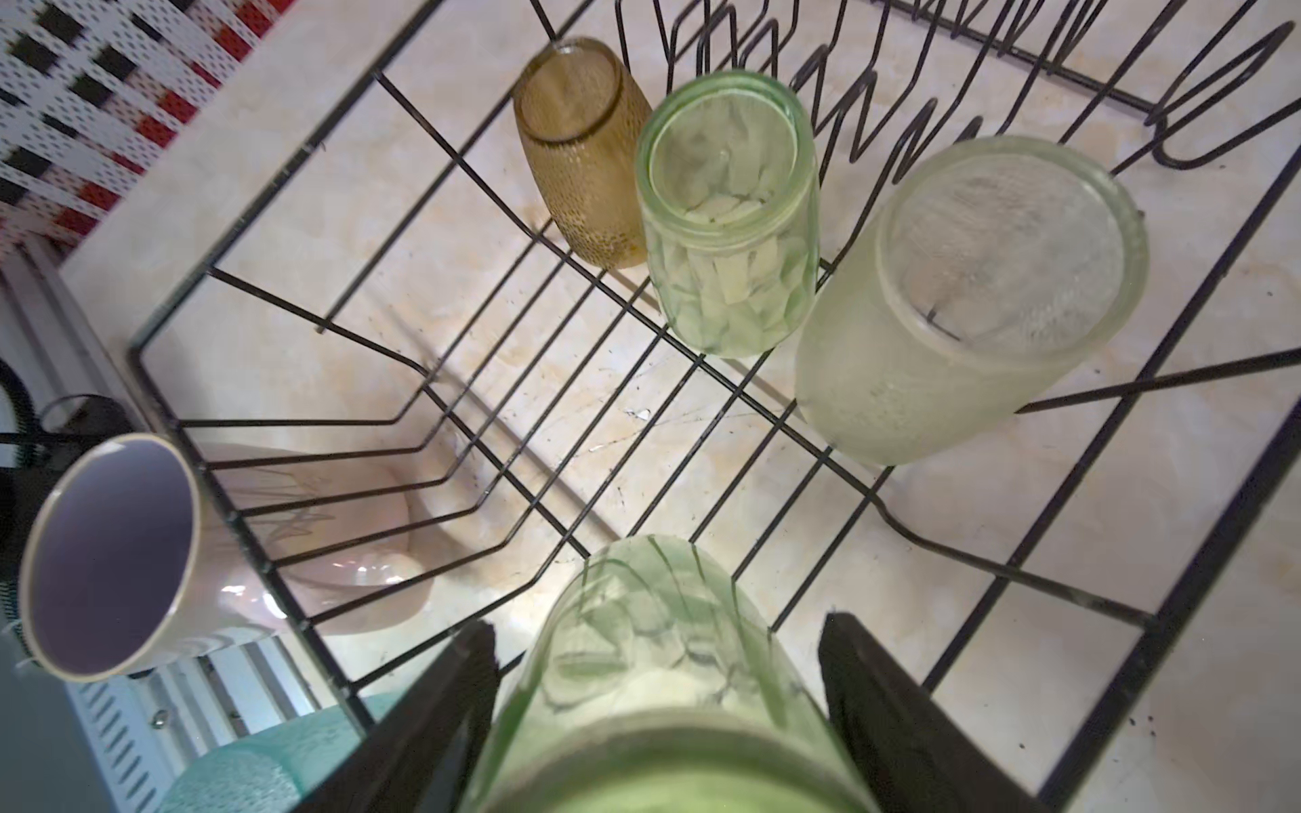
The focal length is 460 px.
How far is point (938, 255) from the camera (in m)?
0.114
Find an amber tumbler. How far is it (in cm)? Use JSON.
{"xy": [580, 103], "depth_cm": 19.0}
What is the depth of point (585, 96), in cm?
19.0
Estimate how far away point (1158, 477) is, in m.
0.208
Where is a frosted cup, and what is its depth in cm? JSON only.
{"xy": [986, 280], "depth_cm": 11.2}
